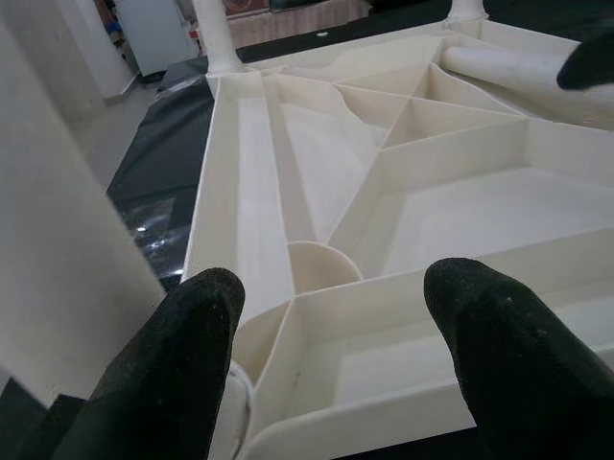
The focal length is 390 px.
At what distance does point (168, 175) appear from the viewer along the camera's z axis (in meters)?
0.382

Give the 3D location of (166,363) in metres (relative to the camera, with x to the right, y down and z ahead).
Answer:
(-0.024, 0.022, 0.064)

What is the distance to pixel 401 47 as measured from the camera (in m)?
0.476

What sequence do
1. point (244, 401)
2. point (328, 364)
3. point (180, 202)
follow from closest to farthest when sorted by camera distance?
point (244, 401) → point (328, 364) → point (180, 202)

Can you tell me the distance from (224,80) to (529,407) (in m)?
0.510

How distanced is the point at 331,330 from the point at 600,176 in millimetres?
193

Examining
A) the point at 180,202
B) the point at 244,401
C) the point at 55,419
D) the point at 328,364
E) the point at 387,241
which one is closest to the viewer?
the point at 55,419

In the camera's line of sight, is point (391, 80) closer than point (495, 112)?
No

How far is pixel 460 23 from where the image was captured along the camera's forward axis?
49.6cm

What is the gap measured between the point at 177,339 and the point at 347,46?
1.717 feet

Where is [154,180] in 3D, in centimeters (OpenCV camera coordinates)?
(-15.4, -4.8, 38.1)

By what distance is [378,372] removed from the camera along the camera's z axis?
0.164 meters

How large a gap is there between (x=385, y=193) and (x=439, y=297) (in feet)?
0.602

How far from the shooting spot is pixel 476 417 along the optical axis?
81mm

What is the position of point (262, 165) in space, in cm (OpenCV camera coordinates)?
(-4.2, -5.3, 32.5)

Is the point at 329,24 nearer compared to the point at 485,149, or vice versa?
the point at 485,149

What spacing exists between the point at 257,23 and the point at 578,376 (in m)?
1.226

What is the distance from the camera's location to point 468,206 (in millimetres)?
255

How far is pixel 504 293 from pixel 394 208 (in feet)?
0.628

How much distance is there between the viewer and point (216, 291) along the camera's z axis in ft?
0.285

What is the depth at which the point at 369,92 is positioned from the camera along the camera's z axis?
1.182 ft

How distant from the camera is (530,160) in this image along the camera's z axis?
27.0 centimetres

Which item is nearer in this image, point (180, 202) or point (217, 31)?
point (180, 202)
